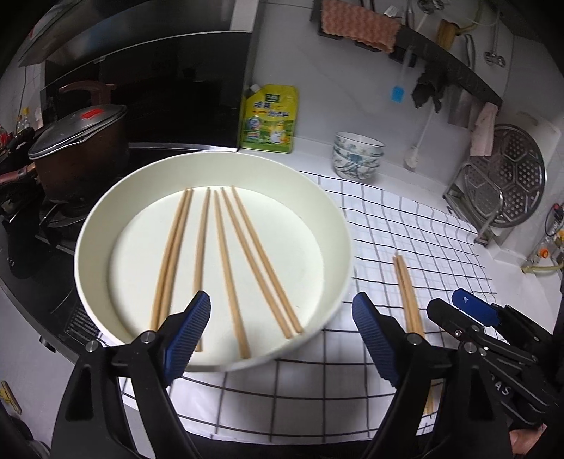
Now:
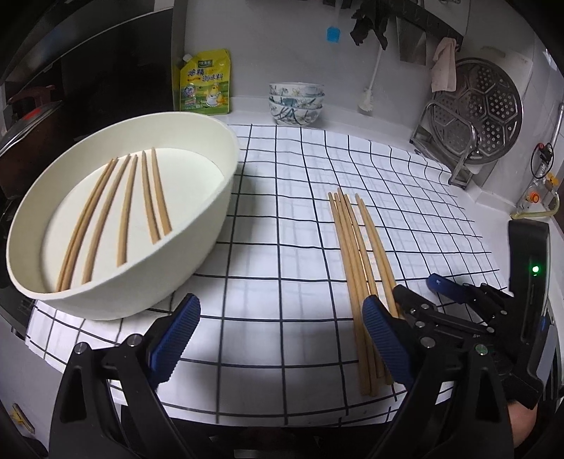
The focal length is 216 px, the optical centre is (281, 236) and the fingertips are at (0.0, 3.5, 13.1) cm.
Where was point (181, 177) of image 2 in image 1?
[273, 230]
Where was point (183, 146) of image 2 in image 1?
[265, 192]
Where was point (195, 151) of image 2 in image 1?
[278, 201]
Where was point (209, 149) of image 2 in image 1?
[298, 206]
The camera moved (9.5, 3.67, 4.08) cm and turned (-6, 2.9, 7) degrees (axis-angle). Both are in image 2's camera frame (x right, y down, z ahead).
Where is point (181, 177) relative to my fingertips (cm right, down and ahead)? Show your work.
In image 1: (273, 230)
Lens distortion: too large to triangulate
Estimated depth ≈ 23.7 cm
Right of the camera ≈ -12.3 cm
Down from the camera ≈ -7.2 cm
From the fingertips = (right, down, depth) - fingertips = (-12.3, -7.2, 23.7) - (0.0, 3.5, 13.1) = (-12.3, -10.7, 10.6) cm
Between the fingers? no
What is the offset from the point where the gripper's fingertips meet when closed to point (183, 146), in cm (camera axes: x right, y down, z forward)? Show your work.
In image 1: (265, 192)
Lens distortion: too large to triangulate
Estimated depth ≈ 27.5 cm
Right of the camera ≈ -14.5 cm
Down from the camera ≈ -13.3 cm
From the fingertips = (right, down, depth) - fingertips = (-14.5, -13.3, 27.5) - (0.0, 3.5, 13.1) = (-14.5, -16.8, 14.4) cm
Between the fingers? no
